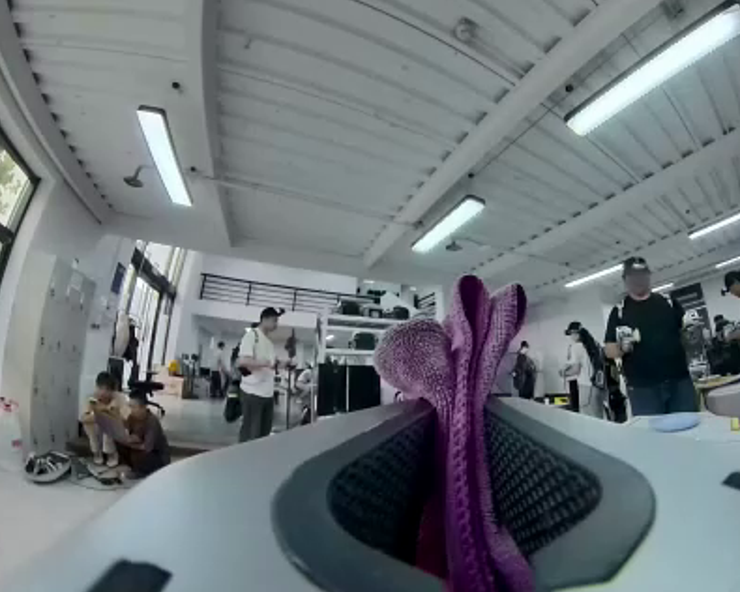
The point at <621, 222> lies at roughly two hundred sixty-three centimetres from the camera.
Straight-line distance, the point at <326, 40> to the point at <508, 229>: two hundred ninety centimetres.
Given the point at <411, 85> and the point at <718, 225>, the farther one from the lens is the point at <718, 225>.
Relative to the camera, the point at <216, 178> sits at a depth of two hundred forty-three centimetres.
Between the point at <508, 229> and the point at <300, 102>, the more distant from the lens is the point at <508, 229>.
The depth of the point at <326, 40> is one hundred thirty centimetres.
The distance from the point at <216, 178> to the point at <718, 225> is five hundred ninety-four centimetres.
